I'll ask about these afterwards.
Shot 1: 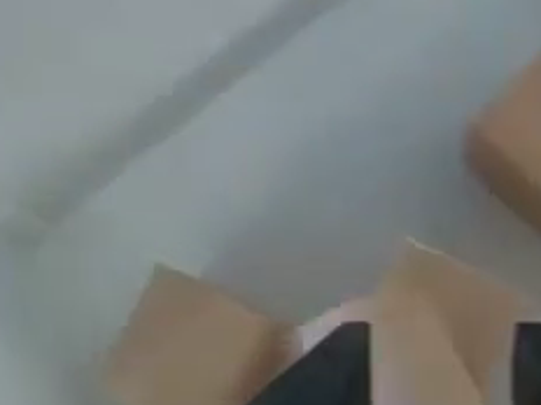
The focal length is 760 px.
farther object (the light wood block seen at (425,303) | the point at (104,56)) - the point at (104,56)
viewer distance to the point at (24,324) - 20.9 cm
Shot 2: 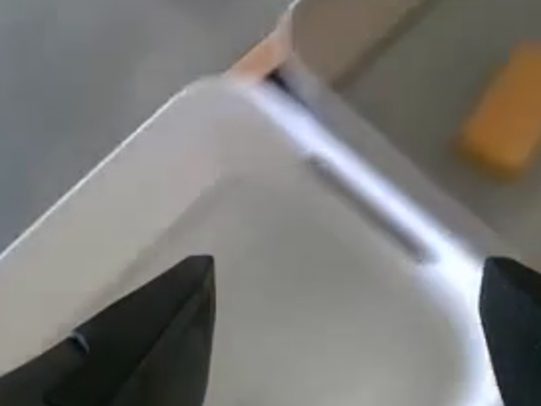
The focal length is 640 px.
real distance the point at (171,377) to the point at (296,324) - 18.9 cm
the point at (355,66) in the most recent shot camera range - 29.5 cm
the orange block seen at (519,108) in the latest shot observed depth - 27.3 cm
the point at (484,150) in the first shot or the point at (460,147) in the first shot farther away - the point at (460,147) in the first shot
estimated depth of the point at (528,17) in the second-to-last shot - 19.8 cm
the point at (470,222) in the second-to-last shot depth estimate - 18.7 cm
